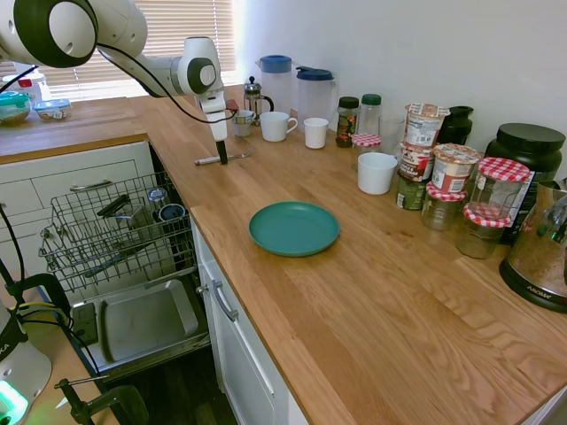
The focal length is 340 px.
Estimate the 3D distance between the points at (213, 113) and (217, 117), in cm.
1.6
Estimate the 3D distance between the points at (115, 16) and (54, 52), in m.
0.167
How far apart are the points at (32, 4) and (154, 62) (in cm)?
42.8
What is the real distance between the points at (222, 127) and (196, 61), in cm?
17.5
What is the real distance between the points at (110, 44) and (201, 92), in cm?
26.7
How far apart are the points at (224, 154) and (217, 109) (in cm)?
15.3
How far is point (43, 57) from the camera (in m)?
0.466
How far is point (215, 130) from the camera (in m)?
0.926
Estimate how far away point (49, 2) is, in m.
0.433
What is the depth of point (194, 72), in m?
0.814
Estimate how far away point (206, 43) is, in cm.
86.7
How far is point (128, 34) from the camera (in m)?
0.612
